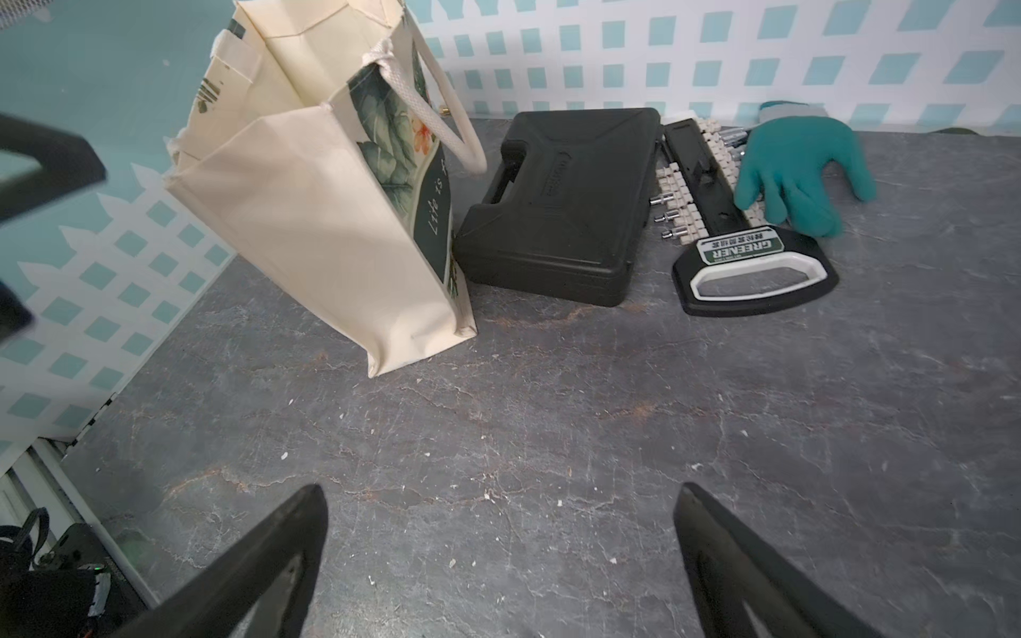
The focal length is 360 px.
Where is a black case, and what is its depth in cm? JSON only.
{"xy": [551, 233], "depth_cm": 36.5}
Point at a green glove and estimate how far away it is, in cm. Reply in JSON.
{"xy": [792, 144], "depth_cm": 38.3}
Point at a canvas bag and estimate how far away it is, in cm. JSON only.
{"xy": [310, 171], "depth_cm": 25.2}
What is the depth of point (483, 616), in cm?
27.5
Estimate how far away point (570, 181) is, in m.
0.394
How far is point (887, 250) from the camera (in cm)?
33.1
